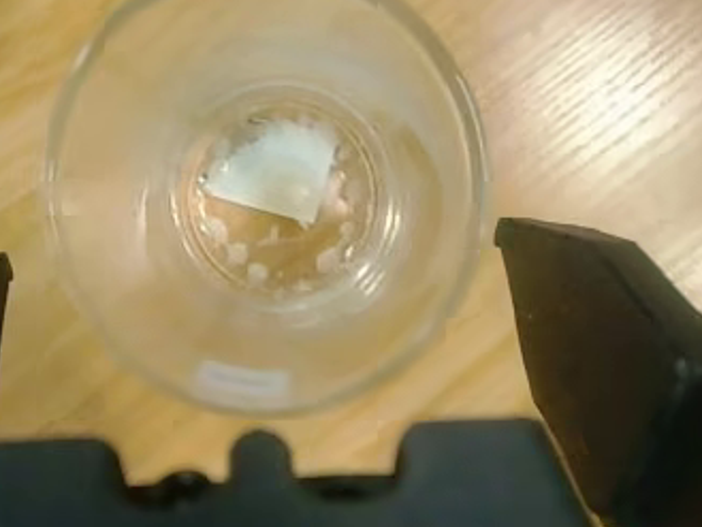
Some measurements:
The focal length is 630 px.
From where this photo was taken, how far away is the surface at 540,323? Report lengths in inches. Just the number.
4.4
The surface at 434,504 is how far from the camera? Report lengths in inches. Just the number.
2.0
Who is nearer to the camera, the surface at 280,231 or the surface at 673,481?
surface at 673,481
How far away does the surface at 647,13 sit from the point where this was shot? Report lengths in inches. Just the number.
7.1
What depth would a depth sensor at the camera report for the surface at 133,393? Report lengths in inches. Just the number.
7.2
